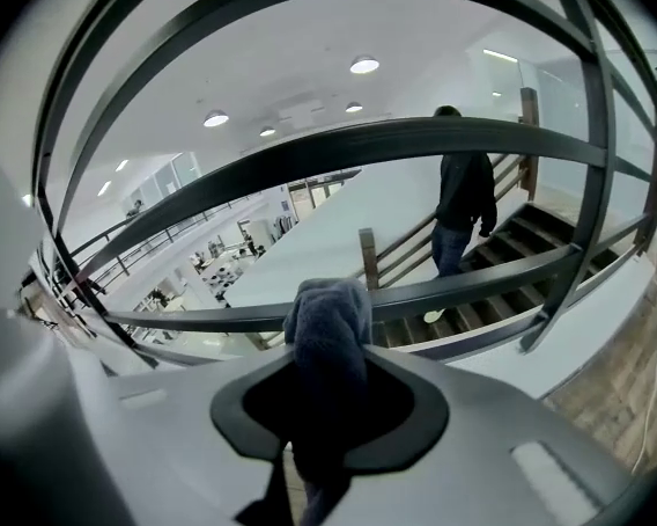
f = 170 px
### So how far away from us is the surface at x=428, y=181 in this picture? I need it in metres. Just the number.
1.346

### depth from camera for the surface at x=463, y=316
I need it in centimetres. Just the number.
127.3

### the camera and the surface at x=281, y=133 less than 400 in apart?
yes

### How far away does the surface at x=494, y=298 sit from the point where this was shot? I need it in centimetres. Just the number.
110.9

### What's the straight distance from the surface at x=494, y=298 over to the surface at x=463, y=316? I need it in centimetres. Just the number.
31.8

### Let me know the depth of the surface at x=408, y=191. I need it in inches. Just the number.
56.1

